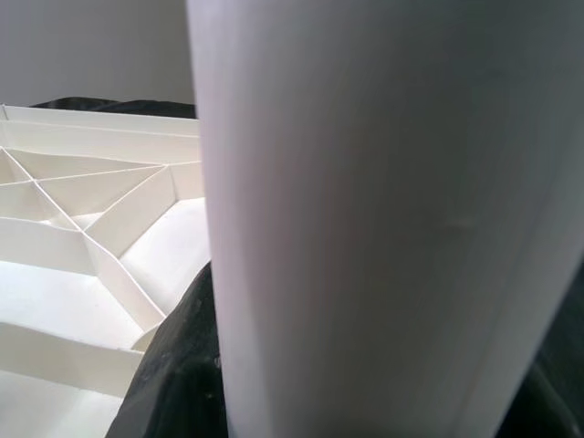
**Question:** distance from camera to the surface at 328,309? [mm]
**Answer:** Around 54mm.

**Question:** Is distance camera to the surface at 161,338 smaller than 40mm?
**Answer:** No.

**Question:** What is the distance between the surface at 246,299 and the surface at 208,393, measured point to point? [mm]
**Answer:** Around 16mm.

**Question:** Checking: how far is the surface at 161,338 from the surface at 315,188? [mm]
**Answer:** Around 40mm.

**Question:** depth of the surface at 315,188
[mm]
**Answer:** Around 49mm.

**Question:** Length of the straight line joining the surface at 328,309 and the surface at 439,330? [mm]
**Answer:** Around 17mm.

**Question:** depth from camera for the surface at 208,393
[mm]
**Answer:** Around 58mm.

